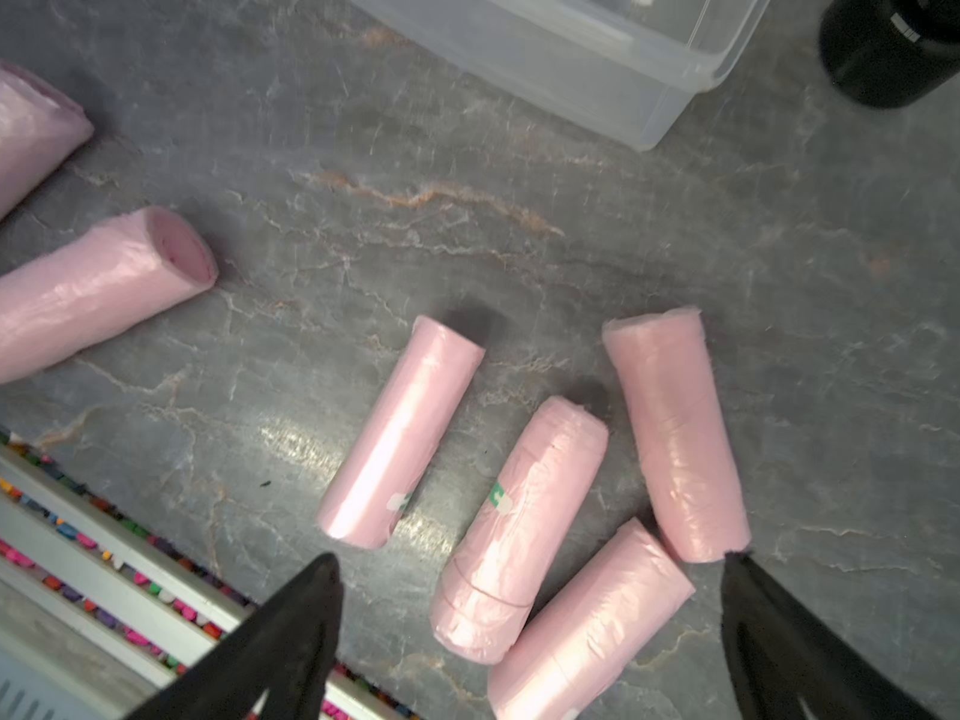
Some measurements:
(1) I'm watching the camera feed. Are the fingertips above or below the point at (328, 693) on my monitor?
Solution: above
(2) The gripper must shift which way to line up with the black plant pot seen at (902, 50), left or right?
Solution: right
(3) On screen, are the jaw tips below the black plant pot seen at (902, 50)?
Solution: yes
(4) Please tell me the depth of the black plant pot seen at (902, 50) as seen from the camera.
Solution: about 241 millimeters
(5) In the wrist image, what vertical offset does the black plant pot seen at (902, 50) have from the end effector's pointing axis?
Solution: 131 millimeters up
